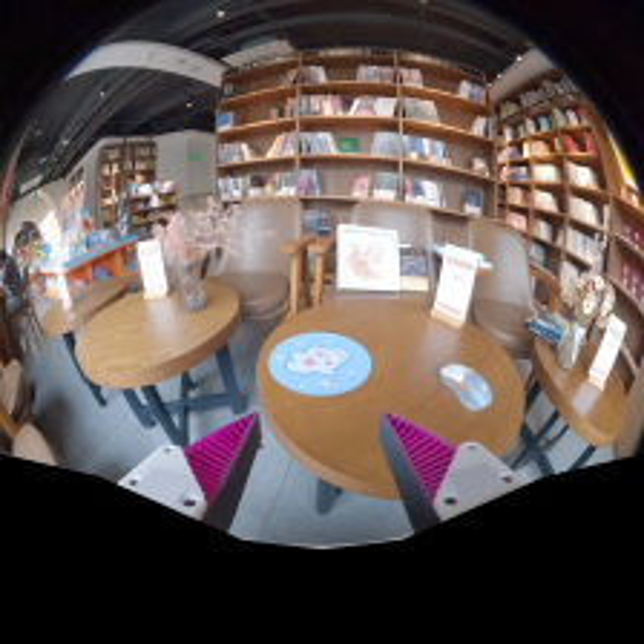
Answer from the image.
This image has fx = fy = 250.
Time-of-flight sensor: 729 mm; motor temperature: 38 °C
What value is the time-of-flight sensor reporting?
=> The time-of-flight sensor is reporting 729 mm.
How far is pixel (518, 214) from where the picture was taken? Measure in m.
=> 2.50 metres
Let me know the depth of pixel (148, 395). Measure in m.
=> 0.53 metres
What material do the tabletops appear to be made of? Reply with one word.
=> Wood
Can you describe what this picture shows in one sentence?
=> A gripper with two magenta-ridged fingers faces a round table holding a mat, a computer mouse and a few upright signs, in a room lined with bookshelves.
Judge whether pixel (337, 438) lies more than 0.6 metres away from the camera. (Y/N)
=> N
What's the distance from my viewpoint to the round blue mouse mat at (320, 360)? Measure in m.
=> 0.50 metres
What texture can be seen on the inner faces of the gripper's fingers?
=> Parallel raised ridges
